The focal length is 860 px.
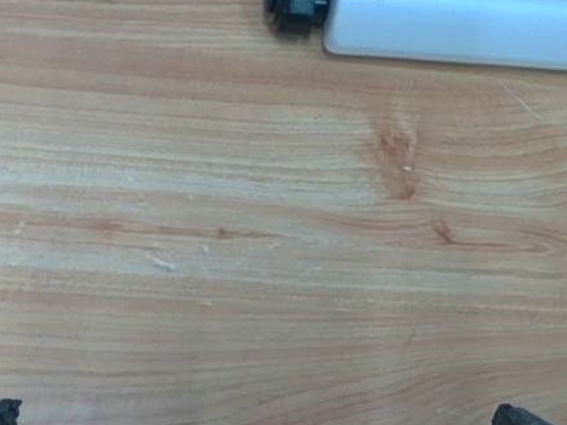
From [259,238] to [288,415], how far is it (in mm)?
60

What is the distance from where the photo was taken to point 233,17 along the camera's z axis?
0.32m

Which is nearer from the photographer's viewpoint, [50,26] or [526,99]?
[50,26]

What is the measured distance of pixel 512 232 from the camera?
0.994 ft

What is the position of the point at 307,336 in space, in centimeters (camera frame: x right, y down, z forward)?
(0.8, 4.0, 27.5)

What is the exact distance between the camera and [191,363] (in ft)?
0.87

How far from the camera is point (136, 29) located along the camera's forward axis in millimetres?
308

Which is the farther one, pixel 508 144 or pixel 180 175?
pixel 508 144

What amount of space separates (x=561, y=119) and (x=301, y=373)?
0.14 meters

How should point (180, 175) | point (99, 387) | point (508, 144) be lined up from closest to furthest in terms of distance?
point (99, 387) < point (180, 175) < point (508, 144)

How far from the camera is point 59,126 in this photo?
28.9cm

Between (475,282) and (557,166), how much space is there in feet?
0.19

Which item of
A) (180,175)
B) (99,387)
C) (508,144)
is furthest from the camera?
(508,144)

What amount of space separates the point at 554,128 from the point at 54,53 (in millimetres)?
181

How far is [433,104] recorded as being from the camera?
31.8 centimetres

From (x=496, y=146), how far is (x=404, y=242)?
0.175 feet

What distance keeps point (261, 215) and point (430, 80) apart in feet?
0.28

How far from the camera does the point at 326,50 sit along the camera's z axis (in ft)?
1.04

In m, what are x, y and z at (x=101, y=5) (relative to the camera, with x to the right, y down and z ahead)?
(-0.064, -0.072, 0.310)

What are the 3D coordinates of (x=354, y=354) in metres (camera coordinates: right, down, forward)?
(0.023, 0.046, 0.276)

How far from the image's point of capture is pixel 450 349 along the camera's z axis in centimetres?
28.2

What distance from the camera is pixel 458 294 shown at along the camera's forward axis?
0.29m

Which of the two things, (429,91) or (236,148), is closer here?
(236,148)
